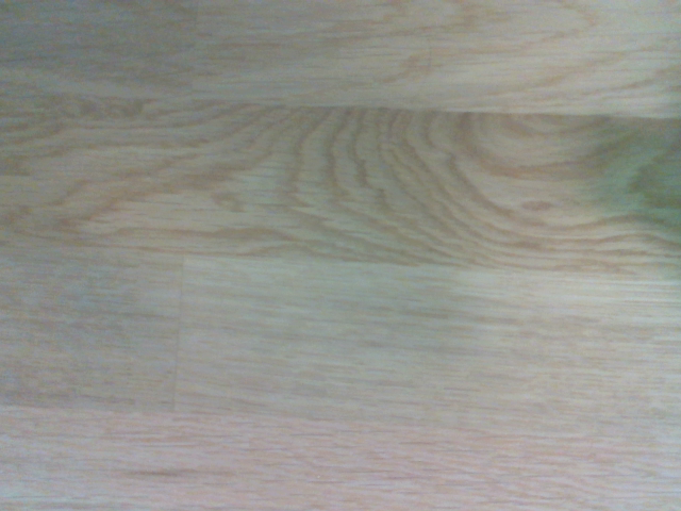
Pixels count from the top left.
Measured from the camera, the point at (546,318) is 20.3 cm away.
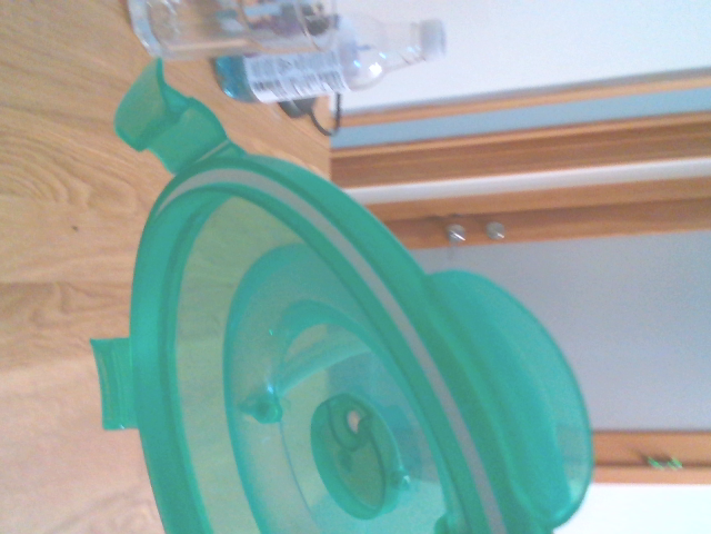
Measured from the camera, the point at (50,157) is 41.3 cm away.
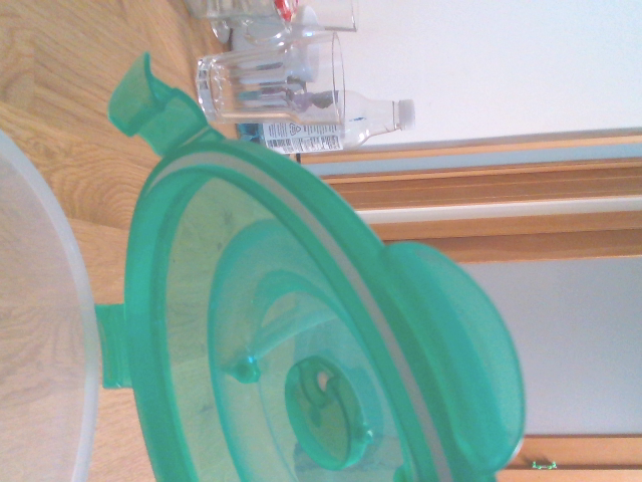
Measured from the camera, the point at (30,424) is 32.5 cm away.
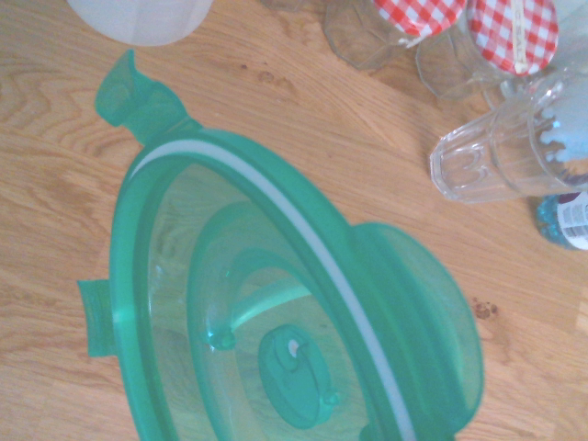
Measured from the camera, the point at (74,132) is 40.7 cm away.
